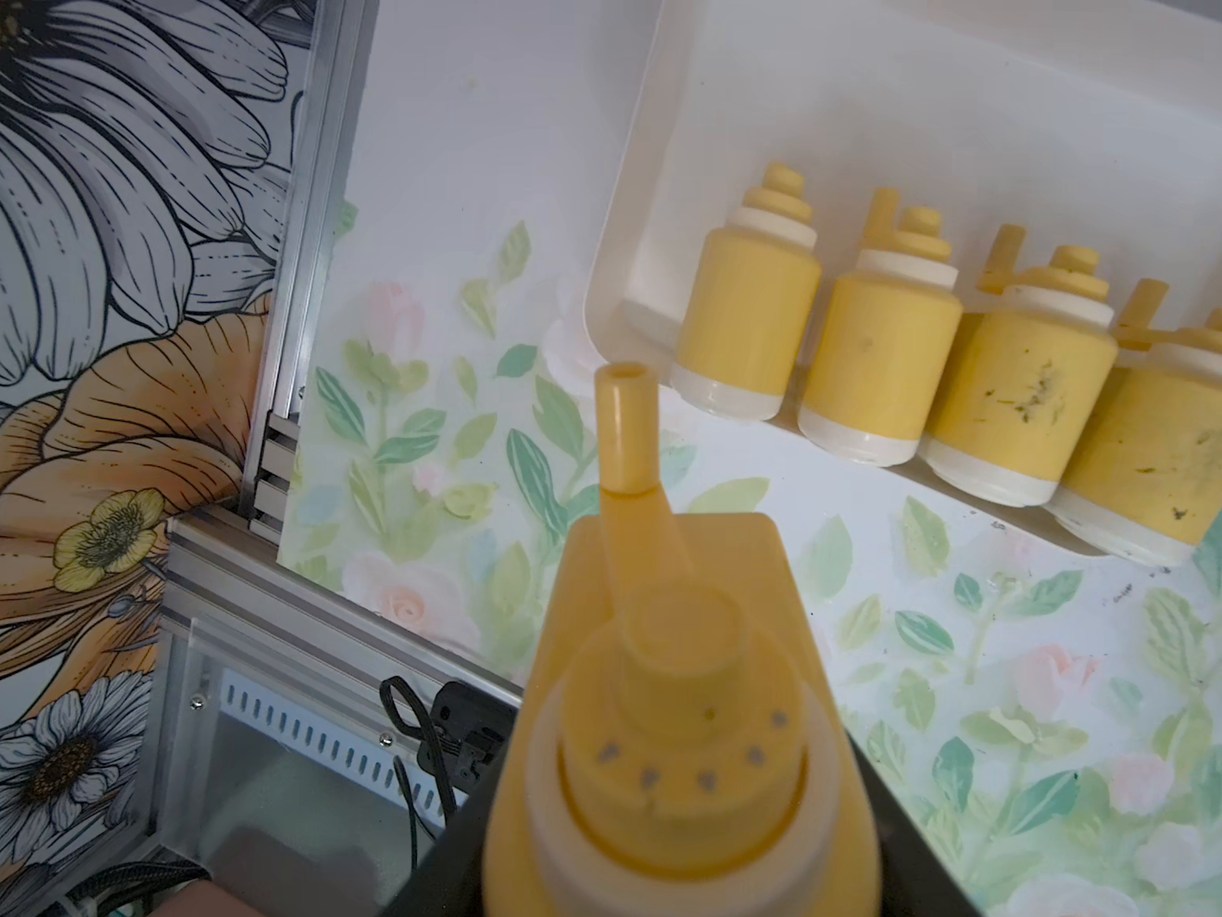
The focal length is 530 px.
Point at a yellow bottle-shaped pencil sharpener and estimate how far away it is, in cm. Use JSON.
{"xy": [760, 270], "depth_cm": 18.9}
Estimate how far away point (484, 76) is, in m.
0.271
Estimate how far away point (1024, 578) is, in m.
0.284
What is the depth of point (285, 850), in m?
0.426
